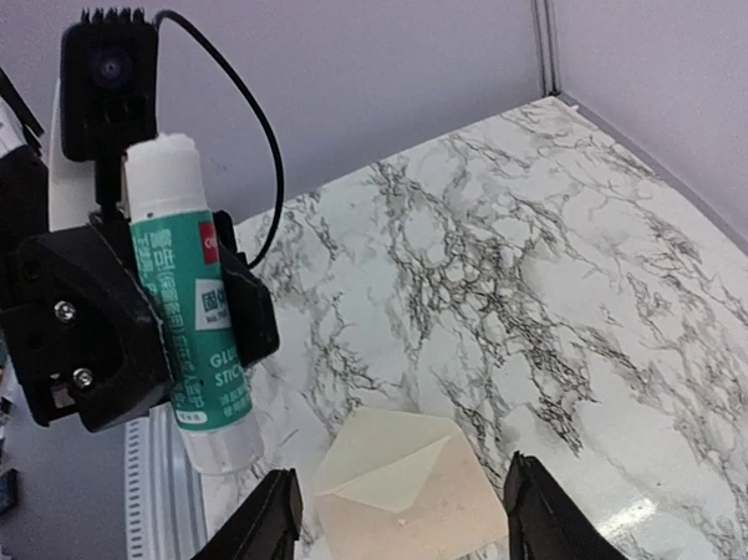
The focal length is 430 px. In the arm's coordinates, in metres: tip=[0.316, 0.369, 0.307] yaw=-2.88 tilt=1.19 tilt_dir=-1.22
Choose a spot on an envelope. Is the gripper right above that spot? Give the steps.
Envelope: pixel (407, 504)
Going straight down, the gripper lands at: (470, 555)
Offset right in the picture ≈ -0.055 m
Offset up in the picture ≈ 0.053 m
Picture right, in the arm's axes = (cos(yaw), sin(yaw)) = (cos(-2.88), sin(-2.88)) = (-0.966, -0.259)
Picture up, in the arm's axes = (-sin(yaw), cos(yaw)) = (0.259, -0.966)
Move = offset right · picture right + offset up · picture up = -0.055 · (-0.966, -0.259) + 0.053 · (0.259, -0.966) = (0.067, -0.037) m
Goal = tip + move = (0.316, 0.369) + (0.067, -0.037) = (0.383, 0.332) m
Length of the move = √(0.067² + (-0.037)²) = 0.077 m
Lined up (within 0.02 m)? 0.077 ≥ 0.02, so no
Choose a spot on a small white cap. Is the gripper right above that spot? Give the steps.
Small white cap: pixel (162, 168)
Going straight down, the gripper lands at: (470, 555)
Offset right in the picture ≈ -0.032 m
Offset up in the picture ≈ 0.045 m
Picture right, in the arm's axes = (cos(yaw), sin(yaw)) = (cos(-2.88), sin(-2.88)) = (-0.966, -0.259)
Picture up, in the arm's axes = (-sin(yaw), cos(yaw)) = (0.259, -0.966)
Move = offset right · picture right + offset up · picture up = -0.032 · (-0.966, -0.259) + 0.045 · (0.259, -0.966) = (0.043, -0.035) m
Goal = tip + move = (0.316, 0.369) + (0.043, -0.035) = (0.359, 0.334) m
Length of the move = √(0.043² + (-0.035)²) = 0.055 m
Lined up (within 0.02 m)? 0.055 ≥ 0.02, so no
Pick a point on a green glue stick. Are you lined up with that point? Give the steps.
Green glue stick: pixel (172, 230)
Going straight down, the gripper lands at: (470, 555)
Offset right in the picture ≈ -0.031 m
Offset up in the picture ≈ 0.035 m
Picture right, in the arm's axes = (cos(yaw), sin(yaw)) = (cos(-2.88), sin(-2.88)) = (-0.966, -0.259)
Picture up, in the arm's axes = (-sin(yaw), cos(yaw)) = (0.259, -0.966)
Move = offset right · picture right + offset up · picture up = -0.031 · (-0.966, -0.259) + 0.035 · (0.259, -0.966) = (0.039, -0.026) m
Goal = tip + move = (0.316, 0.369) + (0.039, -0.026) = (0.355, 0.343) m
Length of the move = √(0.039² + (-0.026)²) = 0.047 m
Lined up (within 0.02 m)? 0.047 ≥ 0.02, so no
